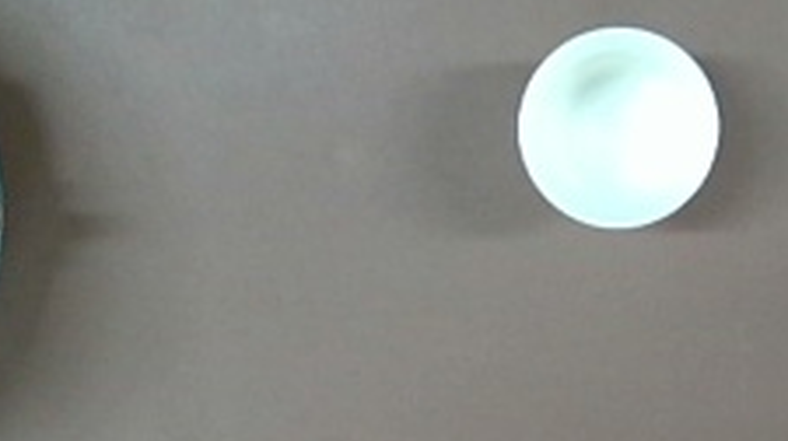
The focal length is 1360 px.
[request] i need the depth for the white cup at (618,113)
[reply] 52 cm
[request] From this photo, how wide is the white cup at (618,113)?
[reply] 8 cm
